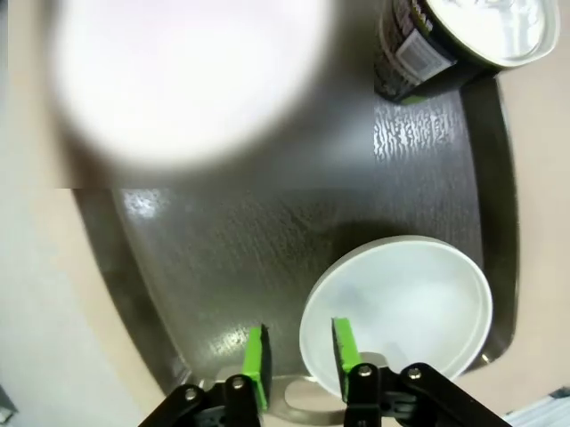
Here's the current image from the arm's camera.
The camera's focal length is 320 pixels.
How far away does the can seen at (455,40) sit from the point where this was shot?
65 mm

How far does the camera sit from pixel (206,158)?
202 mm

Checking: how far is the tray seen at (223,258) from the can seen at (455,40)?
192 mm

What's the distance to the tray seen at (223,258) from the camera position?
220 mm

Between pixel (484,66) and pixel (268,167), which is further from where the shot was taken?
Pixel (268,167)

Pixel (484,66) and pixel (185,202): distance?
190 mm

